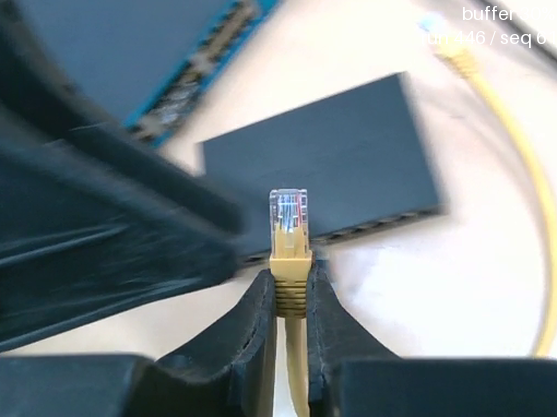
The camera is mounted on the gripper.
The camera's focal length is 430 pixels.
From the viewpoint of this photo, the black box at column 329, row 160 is 285 mm away.
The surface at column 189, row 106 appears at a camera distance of 371 mm.
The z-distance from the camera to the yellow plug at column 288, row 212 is 136 mm.
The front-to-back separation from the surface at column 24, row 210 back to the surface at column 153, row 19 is 256 mm.
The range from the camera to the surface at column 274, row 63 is 365 mm.
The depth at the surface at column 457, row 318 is 244 mm.
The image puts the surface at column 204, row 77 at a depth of 373 mm.
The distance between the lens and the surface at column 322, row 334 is 86 mm.
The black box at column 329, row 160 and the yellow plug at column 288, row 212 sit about 156 mm from each other.
